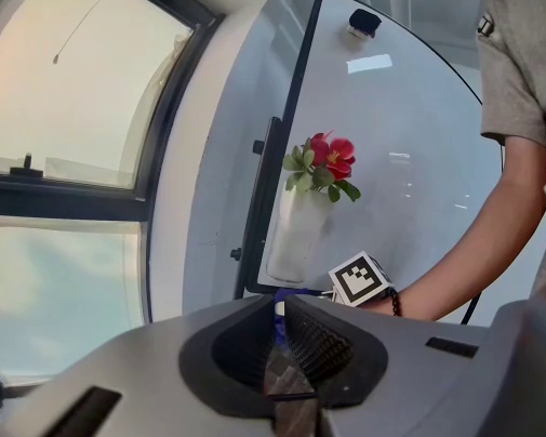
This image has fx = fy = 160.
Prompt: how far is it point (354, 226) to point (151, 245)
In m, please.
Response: Roughly 0.632 m in a straight line.

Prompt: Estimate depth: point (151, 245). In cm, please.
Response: Close to 50.8 cm.

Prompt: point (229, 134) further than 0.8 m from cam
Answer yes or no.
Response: no

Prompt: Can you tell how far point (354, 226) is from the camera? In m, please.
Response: Roughly 0.317 m.

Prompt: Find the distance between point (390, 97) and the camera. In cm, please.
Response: Estimated at 27.9 cm.

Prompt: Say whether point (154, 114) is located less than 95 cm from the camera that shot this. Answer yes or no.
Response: yes

